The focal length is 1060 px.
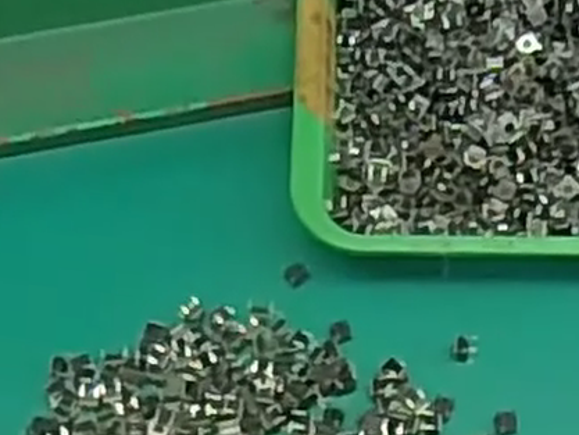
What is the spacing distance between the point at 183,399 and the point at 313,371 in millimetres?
40

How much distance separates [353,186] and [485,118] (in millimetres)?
49

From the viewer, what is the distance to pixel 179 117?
385 millimetres

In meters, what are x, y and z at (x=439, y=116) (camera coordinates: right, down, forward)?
(0.050, -0.034, 0.355)

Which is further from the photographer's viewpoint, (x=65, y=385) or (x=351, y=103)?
(x=351, y=103)

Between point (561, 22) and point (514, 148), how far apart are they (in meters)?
0.056

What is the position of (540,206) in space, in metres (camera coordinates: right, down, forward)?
(0.080, -0.004, 0.337)

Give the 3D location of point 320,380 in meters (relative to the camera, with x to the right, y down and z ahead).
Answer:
(0.009, 0.049, 0.318)

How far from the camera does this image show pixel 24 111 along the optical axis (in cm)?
38.3

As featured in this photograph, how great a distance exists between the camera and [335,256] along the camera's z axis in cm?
33.8

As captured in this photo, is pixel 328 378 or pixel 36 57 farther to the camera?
pixel 36 57

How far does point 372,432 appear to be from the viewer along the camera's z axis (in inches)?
12.09

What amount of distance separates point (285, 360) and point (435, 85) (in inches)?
4.21

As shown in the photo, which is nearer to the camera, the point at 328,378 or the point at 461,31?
the point at 328,378

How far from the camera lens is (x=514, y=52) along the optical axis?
36.1 cm

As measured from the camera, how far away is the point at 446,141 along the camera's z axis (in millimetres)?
352

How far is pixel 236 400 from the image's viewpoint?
316mm

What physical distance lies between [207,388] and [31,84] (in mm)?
134

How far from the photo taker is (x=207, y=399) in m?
0.317

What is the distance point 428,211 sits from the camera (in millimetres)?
341

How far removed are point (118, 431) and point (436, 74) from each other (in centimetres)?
15.6
